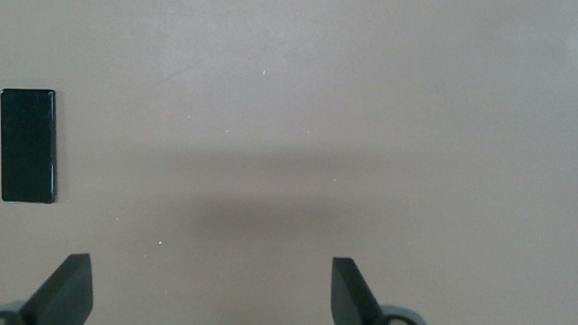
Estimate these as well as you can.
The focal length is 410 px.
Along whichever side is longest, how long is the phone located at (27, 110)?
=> It measures roughly 6.1in.
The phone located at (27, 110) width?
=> 2.9in, roughly.
